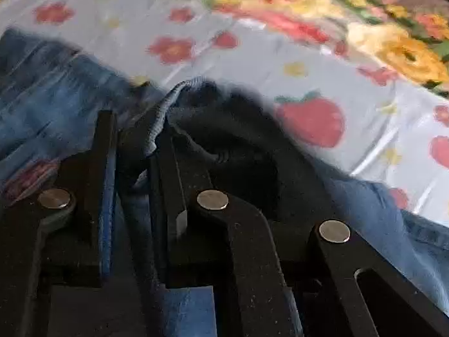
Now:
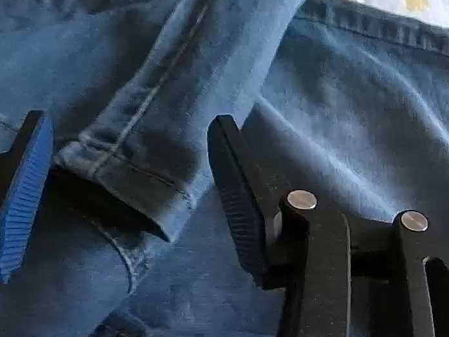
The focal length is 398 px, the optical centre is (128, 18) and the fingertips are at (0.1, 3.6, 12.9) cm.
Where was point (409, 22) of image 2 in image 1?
[448, 231]
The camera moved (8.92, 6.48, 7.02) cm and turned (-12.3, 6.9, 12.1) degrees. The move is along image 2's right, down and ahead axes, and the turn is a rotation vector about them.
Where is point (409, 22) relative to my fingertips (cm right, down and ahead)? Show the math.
Same point in image 1: (448, 231)
Lens distortion: too large to triangulate
Depth by eye: about 19.4 cm
Right of the camera: about 16.8 cm
Down from the camera: about 0.2 cm
Offset = (right, down, depth) - fingertips = (16.8, 0.2, 19.4) - (0.1, 3.6, 12.9) = (16.7, -3.4, 6.5) cm
Between the fingers? no
